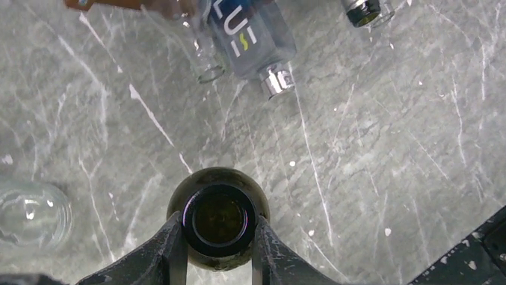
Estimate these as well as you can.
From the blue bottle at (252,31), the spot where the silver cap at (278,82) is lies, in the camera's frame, 30 millimetres to the right, 49 millimetres down and 16 millimetres forward.
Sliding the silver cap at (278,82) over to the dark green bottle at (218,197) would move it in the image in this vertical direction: down.
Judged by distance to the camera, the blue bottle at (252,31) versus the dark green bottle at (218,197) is farther.
